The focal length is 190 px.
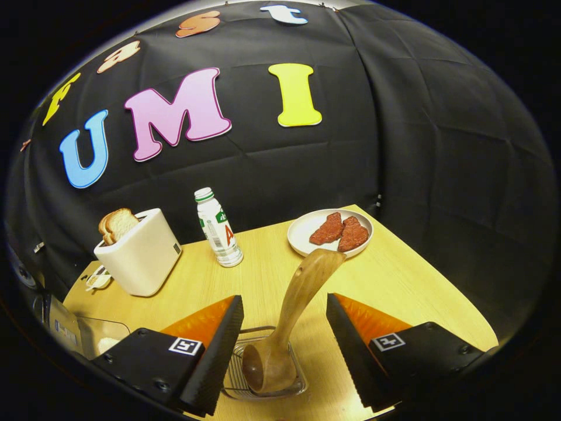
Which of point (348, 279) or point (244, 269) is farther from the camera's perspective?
point (244, 269)

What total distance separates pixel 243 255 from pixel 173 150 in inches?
17.35

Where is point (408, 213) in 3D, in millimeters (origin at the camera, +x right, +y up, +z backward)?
(558, -13, -687)

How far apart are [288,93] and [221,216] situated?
20.18 inches

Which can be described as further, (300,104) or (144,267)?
(300,104)

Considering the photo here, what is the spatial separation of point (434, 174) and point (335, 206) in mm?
450

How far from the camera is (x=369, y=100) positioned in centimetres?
59.2

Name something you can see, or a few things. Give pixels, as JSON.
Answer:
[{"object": "wire chopstick holder", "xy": [239, 380]}, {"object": "brown wooden spoon", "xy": [286, 327]}]

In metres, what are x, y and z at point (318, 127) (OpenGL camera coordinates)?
(0.135, 0.333, -0.599)

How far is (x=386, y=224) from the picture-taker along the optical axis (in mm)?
792

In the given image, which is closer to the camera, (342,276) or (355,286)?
(355,286)

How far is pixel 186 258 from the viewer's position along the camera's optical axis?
0.469 metres

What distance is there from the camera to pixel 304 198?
691mm

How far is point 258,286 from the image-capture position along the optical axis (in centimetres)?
33.8

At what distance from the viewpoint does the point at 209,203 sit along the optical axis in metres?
0.359

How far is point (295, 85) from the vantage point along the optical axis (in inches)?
20.35

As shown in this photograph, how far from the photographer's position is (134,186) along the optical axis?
517mm

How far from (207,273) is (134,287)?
0.200m
